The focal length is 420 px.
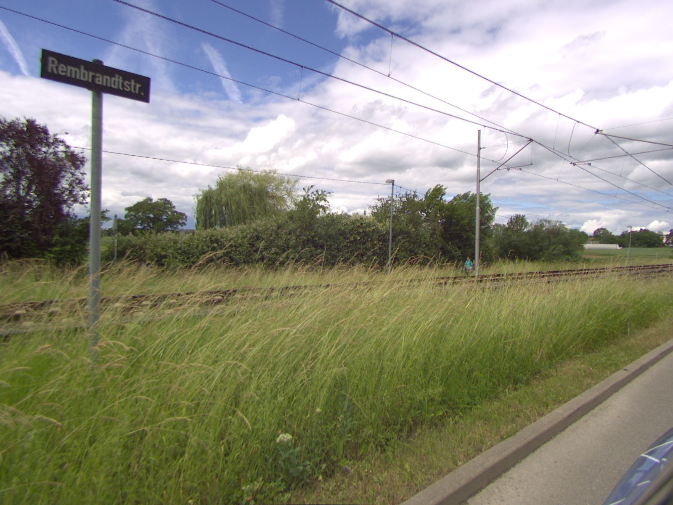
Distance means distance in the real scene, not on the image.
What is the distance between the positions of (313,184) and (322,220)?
2.29m

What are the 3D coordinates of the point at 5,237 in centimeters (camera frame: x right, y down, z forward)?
(-1271, -55, 1553)

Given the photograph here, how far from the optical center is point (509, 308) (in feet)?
17.9

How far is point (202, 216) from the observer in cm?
5335

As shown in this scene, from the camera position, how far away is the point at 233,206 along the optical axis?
50.4 metres

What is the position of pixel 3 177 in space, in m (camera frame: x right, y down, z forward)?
(-13.57, -2.93, 16.47)

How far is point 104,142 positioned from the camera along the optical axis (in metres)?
3.22

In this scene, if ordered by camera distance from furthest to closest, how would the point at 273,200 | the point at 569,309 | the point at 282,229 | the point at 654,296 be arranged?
the point at 273,200
the point at 282,229
the point at 654,296
the point at 569,309

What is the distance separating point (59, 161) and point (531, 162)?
22903mm

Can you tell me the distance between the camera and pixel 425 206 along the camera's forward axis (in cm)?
3656

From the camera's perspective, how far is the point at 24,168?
641 inches

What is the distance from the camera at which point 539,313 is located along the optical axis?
18.5 feet

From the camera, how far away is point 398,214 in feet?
106

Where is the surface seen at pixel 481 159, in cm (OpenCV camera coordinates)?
(881, -543, 2569)

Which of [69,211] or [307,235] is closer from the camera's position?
[69,211]

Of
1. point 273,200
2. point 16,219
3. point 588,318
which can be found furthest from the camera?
point 273,200

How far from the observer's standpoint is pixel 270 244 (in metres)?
23.8

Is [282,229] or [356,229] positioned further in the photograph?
[356,229]

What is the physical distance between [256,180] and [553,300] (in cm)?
5219

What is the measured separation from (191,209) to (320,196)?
34.4 metres

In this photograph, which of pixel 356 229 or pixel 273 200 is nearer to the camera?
pixel 356 229

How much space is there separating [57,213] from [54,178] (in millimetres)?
1392

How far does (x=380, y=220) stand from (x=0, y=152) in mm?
22640
